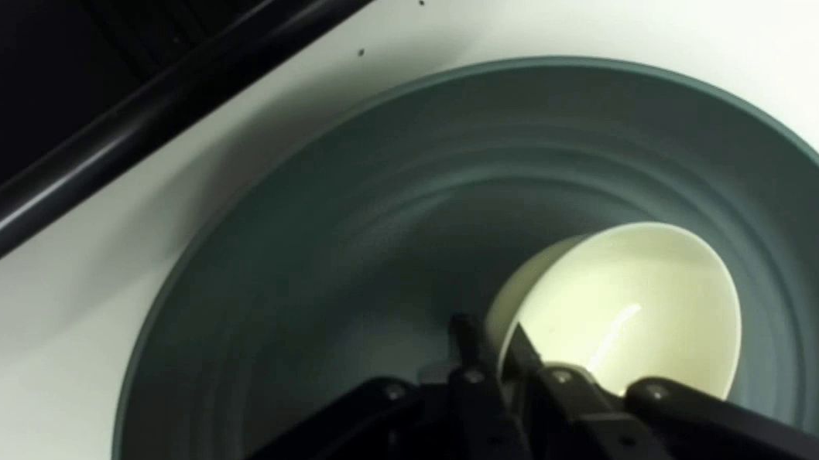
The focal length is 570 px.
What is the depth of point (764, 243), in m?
0.18
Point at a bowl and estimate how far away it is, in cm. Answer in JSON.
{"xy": [646, 301], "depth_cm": 16.9}
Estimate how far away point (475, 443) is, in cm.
9.7
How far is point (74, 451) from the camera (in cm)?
19.8
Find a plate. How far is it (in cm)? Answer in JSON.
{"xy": [313, 255], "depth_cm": 17.3}
